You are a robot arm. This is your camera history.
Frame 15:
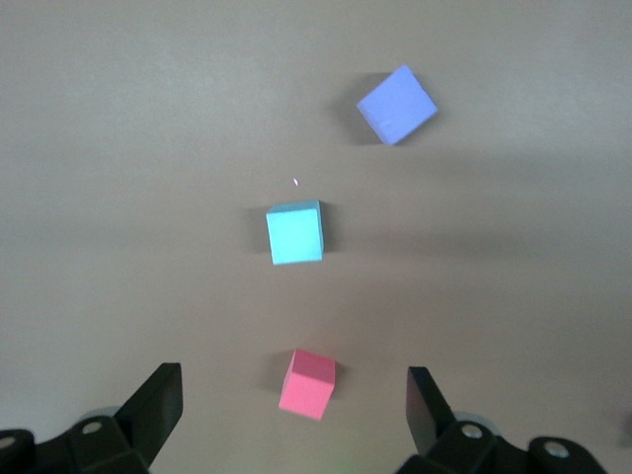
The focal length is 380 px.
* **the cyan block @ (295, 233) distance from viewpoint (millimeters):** 449
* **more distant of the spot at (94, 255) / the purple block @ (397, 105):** spot at (94, 255)
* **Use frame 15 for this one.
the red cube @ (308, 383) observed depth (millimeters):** 510
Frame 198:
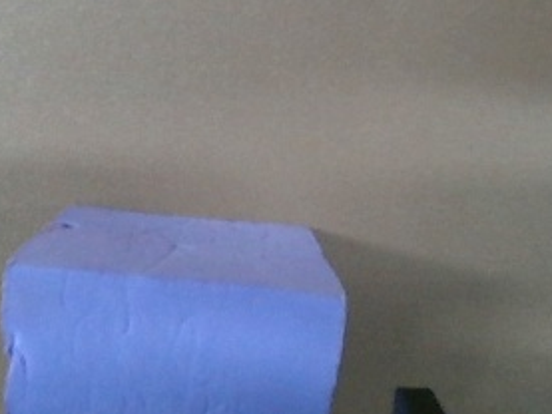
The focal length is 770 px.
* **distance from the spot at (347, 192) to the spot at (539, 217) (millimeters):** 46
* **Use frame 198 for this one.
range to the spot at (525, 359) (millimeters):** 196
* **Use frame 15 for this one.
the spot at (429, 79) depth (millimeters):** 451
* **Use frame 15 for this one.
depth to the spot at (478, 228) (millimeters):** 500
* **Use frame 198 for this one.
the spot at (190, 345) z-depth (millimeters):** 130
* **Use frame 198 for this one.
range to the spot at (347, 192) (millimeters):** 187
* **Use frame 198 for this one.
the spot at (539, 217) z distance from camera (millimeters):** 190
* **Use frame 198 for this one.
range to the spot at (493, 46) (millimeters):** 182
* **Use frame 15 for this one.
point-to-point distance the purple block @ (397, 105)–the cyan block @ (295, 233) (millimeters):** 180
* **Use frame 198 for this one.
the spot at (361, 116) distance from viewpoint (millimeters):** 184
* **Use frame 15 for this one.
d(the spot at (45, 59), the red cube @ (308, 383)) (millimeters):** 518
